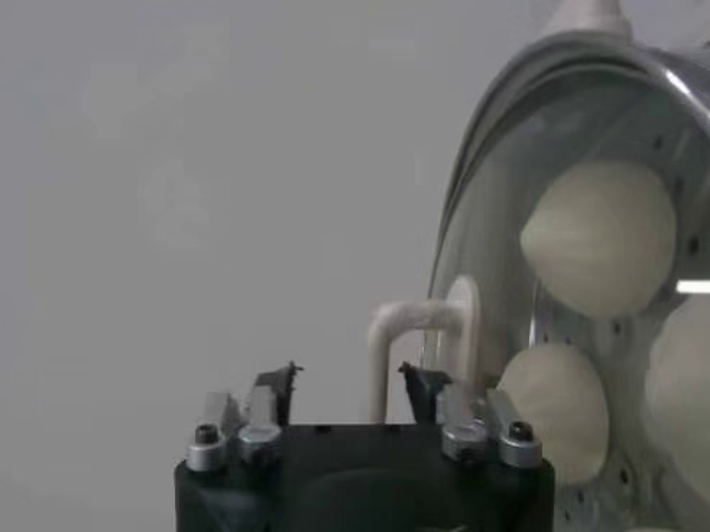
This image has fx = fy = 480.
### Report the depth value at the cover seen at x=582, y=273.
about 9.4 inches

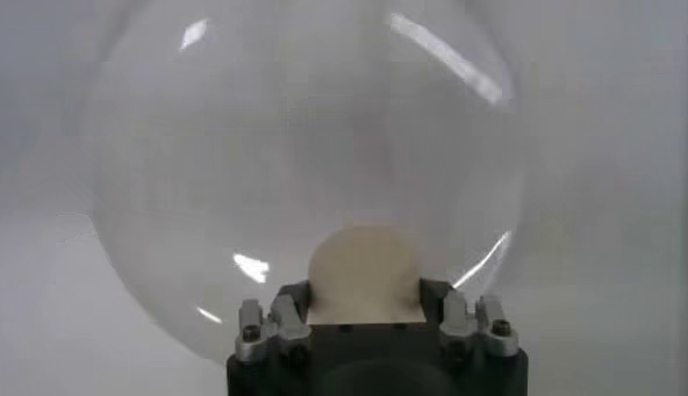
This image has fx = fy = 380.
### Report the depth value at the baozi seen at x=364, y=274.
about 8.6 inches

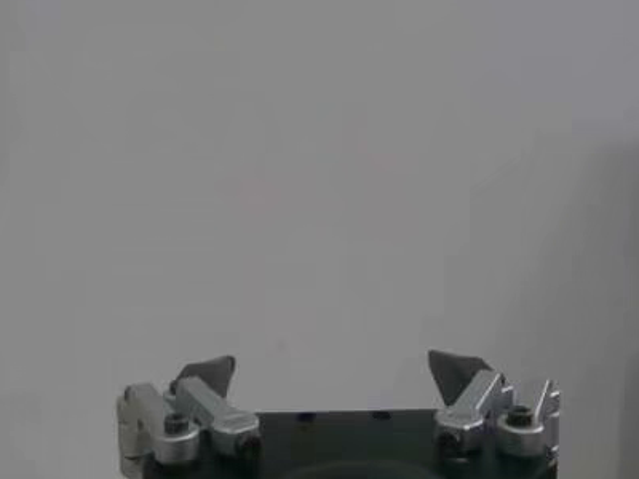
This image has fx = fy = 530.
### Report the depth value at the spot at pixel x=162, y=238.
about 19.9 inches

